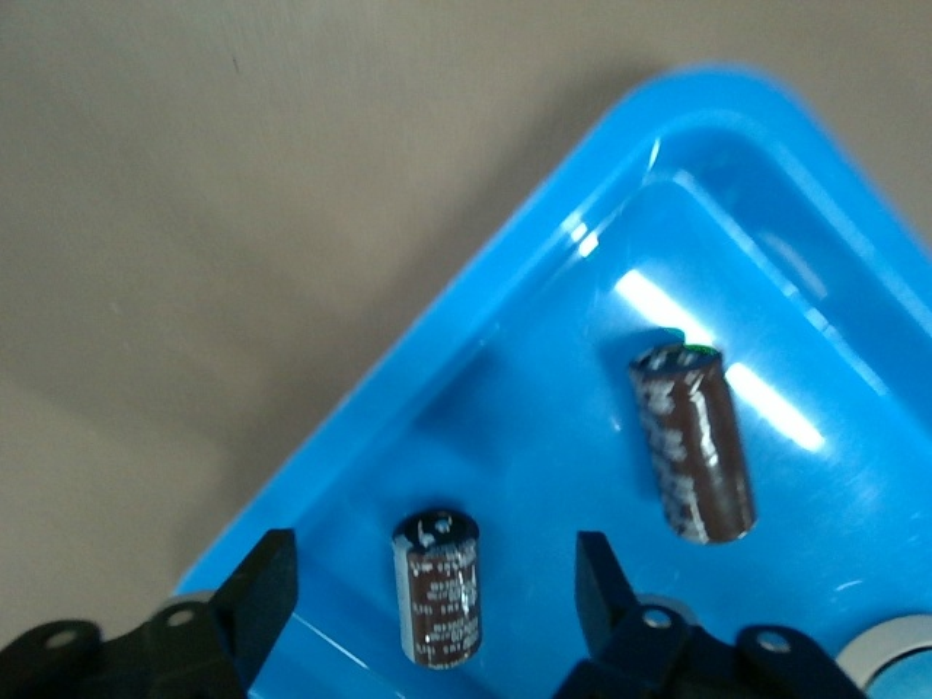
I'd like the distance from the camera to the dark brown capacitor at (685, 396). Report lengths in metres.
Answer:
Around 0.168 metres.
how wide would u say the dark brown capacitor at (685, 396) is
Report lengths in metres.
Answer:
About 0.027 metres across.
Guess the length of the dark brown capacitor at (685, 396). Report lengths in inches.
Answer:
I'd guess 2.6 inches.
